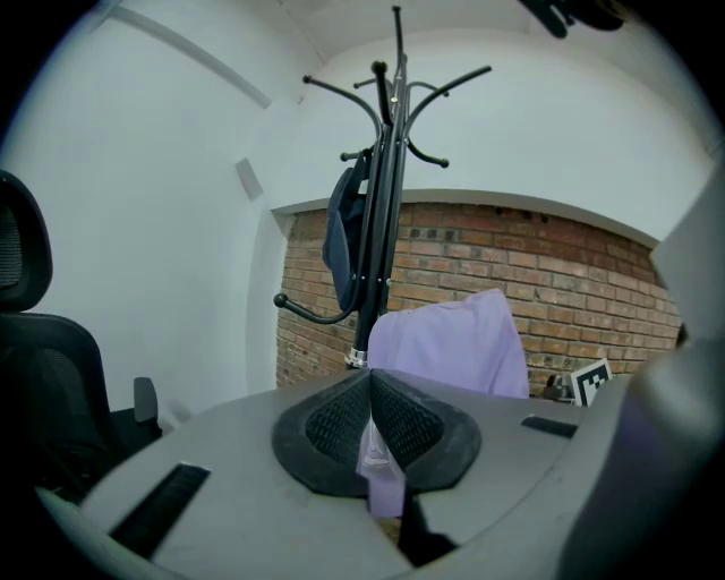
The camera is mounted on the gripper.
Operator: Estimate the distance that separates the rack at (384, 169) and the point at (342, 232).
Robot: 134 millimeters
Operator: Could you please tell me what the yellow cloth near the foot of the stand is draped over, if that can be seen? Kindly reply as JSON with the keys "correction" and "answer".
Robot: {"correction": "The cloth is light purple, not yellow.", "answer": "What it is draped over can't be clearly seen."}
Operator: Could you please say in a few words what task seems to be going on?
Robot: Possibly handling a light purple cloth.
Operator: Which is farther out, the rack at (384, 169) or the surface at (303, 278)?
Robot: the surface at (303, 278)
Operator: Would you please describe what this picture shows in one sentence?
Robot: A wide-angle view past a gripper's dark, textured fingers shows a black coat stand with a dark item hanging on it, a light purple cloth, a black mesh office chair, and white walls with a section of brick.
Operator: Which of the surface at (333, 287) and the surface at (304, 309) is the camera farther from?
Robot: the surface at (333, 287)
